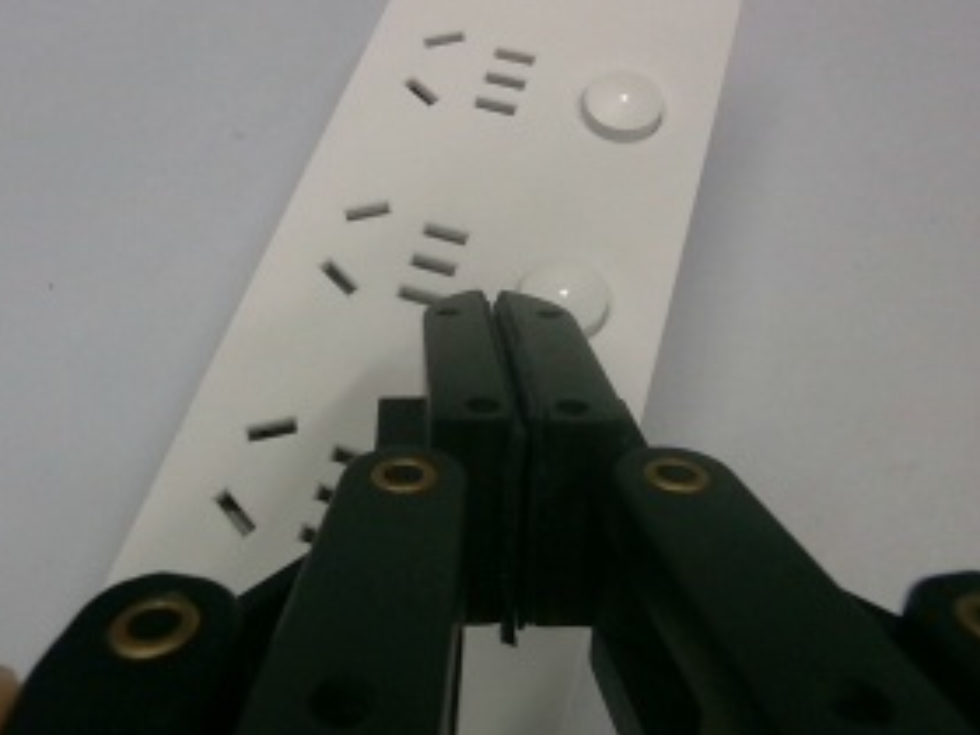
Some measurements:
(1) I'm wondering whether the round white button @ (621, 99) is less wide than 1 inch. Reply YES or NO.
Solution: YES.
